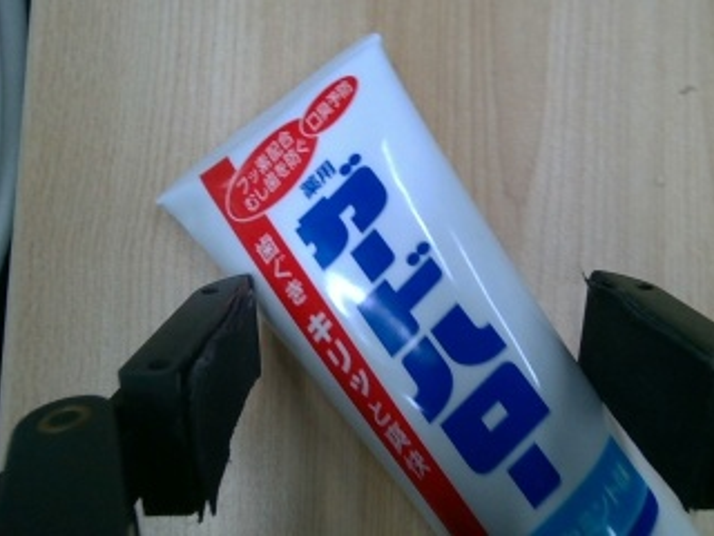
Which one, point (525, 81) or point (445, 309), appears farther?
point (525, 81)

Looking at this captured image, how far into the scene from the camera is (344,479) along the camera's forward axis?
0.115 m

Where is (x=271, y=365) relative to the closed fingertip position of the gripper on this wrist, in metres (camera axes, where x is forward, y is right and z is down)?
(0.005, -0.034, 0.017)

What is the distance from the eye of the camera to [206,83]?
4.80 inches

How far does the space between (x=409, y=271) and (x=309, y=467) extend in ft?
0.177

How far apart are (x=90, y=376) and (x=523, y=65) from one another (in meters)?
0.131

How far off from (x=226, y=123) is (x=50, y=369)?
2.80 inches

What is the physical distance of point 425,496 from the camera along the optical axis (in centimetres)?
10.2

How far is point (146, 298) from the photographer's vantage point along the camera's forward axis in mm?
117

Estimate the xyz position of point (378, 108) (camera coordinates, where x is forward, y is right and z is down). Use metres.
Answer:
(0.103, 0.005, -0.034)

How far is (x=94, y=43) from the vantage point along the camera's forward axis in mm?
122

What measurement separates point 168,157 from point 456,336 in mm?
81

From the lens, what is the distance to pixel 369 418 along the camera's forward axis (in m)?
0.102

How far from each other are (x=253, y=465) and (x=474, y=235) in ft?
0.241

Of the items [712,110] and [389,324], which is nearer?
[389,324]

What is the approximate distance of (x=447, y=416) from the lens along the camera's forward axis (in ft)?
0.320

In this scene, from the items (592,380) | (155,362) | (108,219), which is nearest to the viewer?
(155,362)

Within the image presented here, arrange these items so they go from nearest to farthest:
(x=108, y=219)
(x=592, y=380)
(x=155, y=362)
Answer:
(x=155, y=362) → (x=592, y=380) → (x=108, y=219)

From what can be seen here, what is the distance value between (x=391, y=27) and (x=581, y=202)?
0.066 meters

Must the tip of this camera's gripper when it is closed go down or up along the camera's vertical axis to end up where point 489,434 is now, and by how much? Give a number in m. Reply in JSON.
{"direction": "down", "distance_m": 0.027}

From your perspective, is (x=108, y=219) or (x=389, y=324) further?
(x=108, y=219)

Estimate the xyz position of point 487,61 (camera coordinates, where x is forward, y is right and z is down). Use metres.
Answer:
(0.124, 0.034, -0.054)

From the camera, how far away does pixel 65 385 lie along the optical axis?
0.377ft

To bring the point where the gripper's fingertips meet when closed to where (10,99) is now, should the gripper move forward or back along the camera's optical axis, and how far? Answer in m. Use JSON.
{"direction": "forward", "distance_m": 0.018}

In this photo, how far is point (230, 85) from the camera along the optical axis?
122 mm

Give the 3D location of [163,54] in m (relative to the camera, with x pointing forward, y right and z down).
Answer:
(0.122, -0.048, -0.053)

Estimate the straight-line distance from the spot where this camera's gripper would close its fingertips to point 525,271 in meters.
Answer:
0.030
